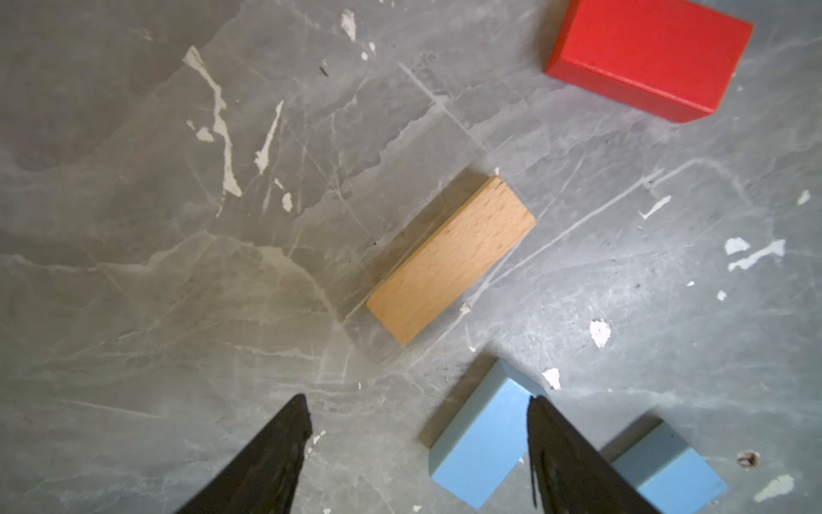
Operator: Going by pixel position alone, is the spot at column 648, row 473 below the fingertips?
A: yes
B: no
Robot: A
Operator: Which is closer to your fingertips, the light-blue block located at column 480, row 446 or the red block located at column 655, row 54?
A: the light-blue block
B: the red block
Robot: A
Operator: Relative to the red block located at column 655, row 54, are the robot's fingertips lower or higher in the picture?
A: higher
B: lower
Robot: B
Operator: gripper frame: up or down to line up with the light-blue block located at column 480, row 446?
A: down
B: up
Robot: A
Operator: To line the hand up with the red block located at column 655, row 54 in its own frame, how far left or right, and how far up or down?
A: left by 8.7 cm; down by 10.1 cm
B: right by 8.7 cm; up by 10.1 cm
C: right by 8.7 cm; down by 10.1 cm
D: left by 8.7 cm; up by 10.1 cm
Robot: B
